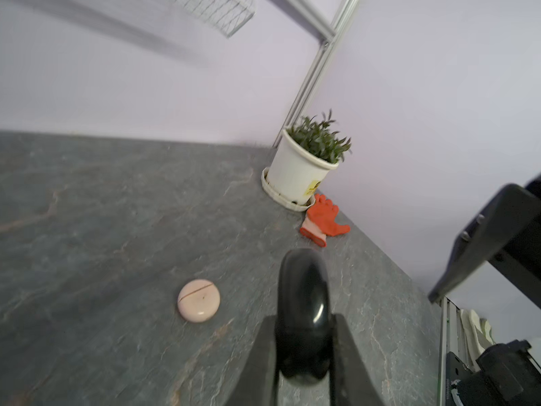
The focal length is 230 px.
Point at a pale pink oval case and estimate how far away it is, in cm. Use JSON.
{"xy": [198, 298], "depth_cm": 28.0}
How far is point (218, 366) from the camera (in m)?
0.26
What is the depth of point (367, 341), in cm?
39.5
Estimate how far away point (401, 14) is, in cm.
64.1
